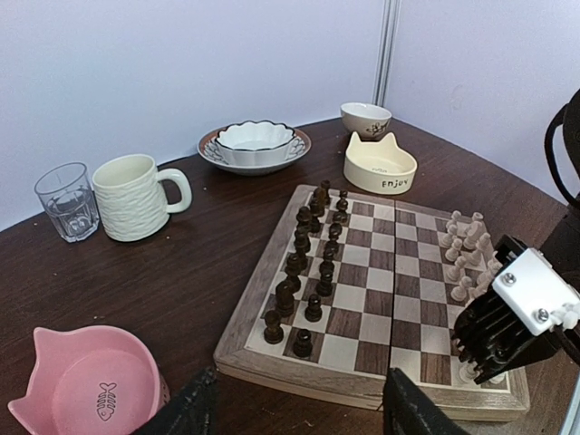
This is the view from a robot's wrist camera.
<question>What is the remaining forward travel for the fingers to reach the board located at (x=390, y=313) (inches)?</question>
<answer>6.0 inches</answer>
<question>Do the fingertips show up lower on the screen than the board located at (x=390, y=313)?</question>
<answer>Yes</answer>
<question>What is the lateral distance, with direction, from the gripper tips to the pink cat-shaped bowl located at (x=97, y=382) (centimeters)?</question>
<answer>18.1 centimeters to the left</answer>
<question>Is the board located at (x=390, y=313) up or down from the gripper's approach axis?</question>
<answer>Down</answer>
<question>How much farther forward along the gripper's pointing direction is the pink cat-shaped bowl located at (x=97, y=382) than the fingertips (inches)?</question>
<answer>2.6 inches</answer>
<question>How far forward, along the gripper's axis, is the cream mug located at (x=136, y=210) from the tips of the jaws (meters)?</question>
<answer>0.258 meters</answer>
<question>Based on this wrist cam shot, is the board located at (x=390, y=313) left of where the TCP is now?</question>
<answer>No</answer>
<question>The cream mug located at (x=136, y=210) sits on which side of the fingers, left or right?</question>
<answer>Left</answer>
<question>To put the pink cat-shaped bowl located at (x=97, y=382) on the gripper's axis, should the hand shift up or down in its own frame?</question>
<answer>Down</answer>
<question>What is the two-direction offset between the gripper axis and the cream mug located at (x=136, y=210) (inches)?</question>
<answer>8.1 inches to the left and 1.5 inches down</answer>
